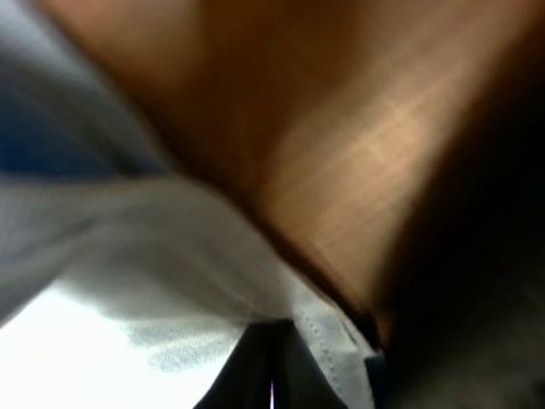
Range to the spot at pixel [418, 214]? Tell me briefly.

The estimated depth of the spot at pixel [418, 214] from the camera is 7.5 centimetres.

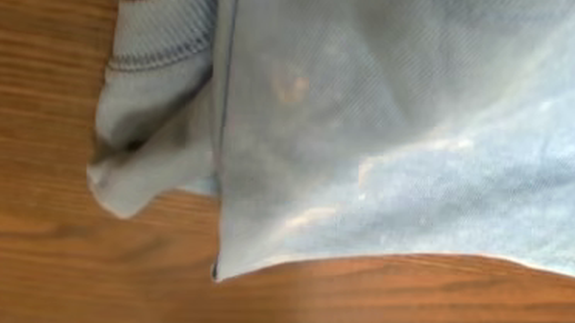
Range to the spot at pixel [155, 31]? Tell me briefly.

The estimated depth of the spot at pixel [155, 31] from the camera is 13.9 centimetres.

